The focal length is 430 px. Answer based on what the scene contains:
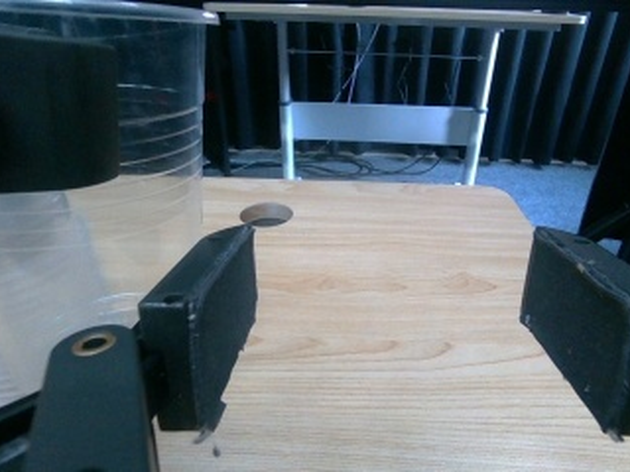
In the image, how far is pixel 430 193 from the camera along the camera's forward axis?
0.447 metres

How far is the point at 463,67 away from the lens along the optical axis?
75.16 inches

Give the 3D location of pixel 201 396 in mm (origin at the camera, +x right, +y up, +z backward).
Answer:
(-19, -27, -73)

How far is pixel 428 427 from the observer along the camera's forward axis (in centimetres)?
21.0

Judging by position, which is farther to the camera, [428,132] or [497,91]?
[497,91]

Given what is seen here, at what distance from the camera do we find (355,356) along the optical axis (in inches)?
9.94

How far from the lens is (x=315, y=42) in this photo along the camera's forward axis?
1.906 meters

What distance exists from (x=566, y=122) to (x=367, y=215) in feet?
6.764

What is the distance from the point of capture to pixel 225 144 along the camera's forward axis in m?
1.699

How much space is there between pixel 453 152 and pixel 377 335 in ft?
6.729

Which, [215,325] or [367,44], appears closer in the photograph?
[215,325]

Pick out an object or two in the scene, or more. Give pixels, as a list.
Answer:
- held cup (69,266)

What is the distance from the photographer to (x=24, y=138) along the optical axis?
6.6cm

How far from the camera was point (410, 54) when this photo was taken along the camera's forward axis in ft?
6.263

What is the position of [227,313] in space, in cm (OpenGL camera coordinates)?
(-1.7, -1.5, -8.4)

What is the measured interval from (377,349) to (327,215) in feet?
0.584

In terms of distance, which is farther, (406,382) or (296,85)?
(296,85)

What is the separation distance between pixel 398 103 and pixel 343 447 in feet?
6.578
